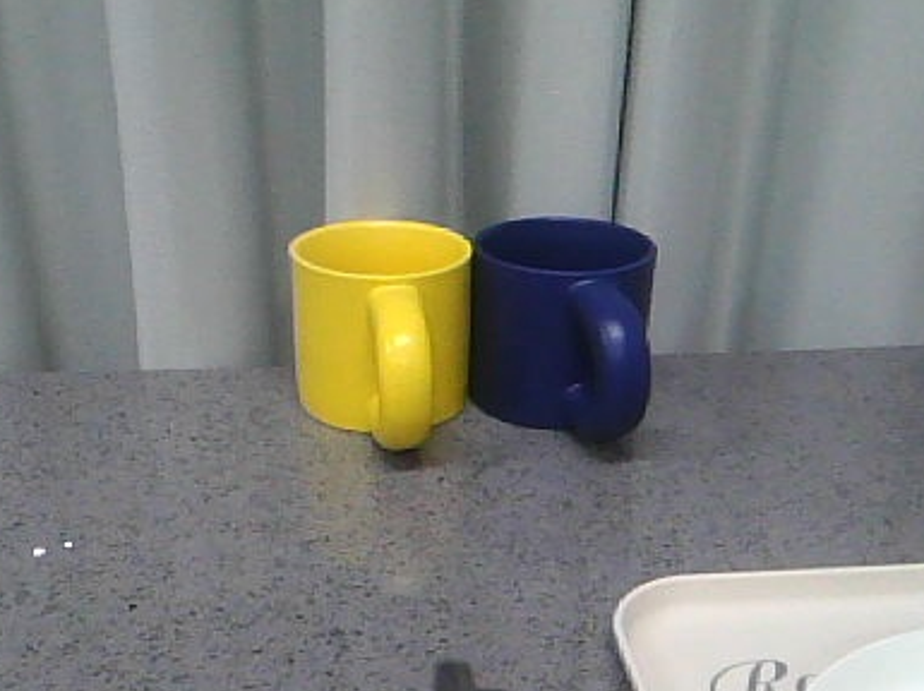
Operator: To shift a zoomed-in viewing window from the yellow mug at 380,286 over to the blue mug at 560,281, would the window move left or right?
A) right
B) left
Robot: A)
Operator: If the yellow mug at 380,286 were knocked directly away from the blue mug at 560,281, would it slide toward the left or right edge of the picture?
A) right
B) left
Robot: B)
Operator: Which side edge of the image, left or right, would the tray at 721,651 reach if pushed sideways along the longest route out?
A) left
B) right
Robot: A)
